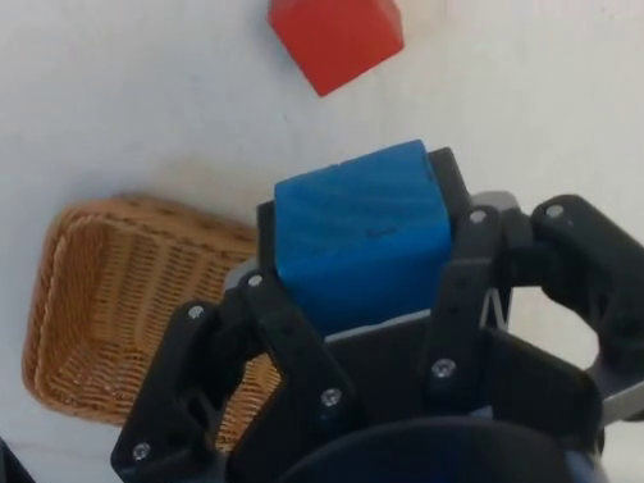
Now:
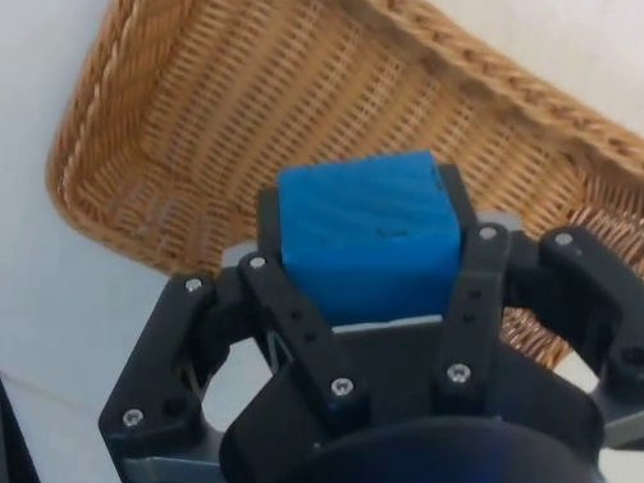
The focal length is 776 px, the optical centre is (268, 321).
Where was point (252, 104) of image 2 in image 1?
[164, 298]
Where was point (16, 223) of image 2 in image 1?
[23, 388]
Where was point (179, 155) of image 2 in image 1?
[124, 333]
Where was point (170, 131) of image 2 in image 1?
[112, 320]
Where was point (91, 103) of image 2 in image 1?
[41, 337]
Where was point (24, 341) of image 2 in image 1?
[52, 462]
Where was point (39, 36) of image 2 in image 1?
[4, 275]
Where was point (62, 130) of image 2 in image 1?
[25, 356]
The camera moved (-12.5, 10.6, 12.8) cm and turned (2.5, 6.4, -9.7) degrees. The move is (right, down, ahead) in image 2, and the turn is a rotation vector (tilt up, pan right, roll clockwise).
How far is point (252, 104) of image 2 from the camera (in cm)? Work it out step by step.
Match in image 1: (164, 298)
Lens distortion: small
Without the rotation = (164, 298) rotated by (-2.5, -6.4, 9.7) degrees = (77, 307)
Disparity in y = 307 − 104 = 203 px
Pixels from centre = 307 − 321 = -14 px
Depth = (focal length × move down − pixels from centre × move ahead) / disparity = (776 × 10.6 − (-14) × 12.8) / 203 = (8225.6 − (-179.2)) / 203 = 8404.8 / 203 = 41.4 cm
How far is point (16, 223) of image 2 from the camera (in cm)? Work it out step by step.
Match in image 1: (23, 388)
Lens distortion: small
Without the rotation = (23, 388) rotated by (-2.5, -6.4, 9.7) degrees = (-88, 374)
Disparity in y = 374 − 223 = 151 px
Pixels from centre = 374 − 321 = 53 px
Depth = (focal length × move down − pixels from centre × move ahead) / disparity = (776 × 10.6 − 53 × 12.8) / 151 = (8225.6 − 678.4) / 151 = 7547.2 / 151 = 50.0 cm
